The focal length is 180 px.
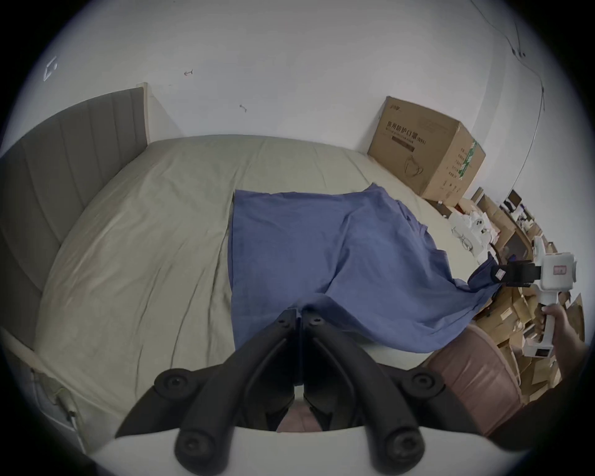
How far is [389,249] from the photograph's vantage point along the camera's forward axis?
38.0cm

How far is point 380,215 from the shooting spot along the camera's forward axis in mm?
472

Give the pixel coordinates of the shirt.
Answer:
[322, 254]

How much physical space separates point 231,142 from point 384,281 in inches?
34.52

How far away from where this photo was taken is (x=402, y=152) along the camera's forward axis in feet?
2.889

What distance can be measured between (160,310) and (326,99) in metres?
1.226

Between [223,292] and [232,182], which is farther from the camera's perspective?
[232,182]

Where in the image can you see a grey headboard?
(64,193)

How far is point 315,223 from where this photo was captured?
0.390 metres

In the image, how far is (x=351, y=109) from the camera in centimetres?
92.5

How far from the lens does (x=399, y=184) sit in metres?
0.846

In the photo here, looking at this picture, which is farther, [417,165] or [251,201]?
[417,165]

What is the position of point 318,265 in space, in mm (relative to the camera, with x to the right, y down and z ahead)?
(37, 47, 309)

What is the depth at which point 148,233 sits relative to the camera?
290 mm

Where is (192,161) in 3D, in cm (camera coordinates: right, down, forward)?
(-39.9, -29.4, 54.8)

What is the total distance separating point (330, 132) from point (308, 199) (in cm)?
85.4

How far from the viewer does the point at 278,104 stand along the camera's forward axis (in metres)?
0.825

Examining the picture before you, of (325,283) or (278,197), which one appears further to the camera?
(278,197)

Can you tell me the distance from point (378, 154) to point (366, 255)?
3.505 ft
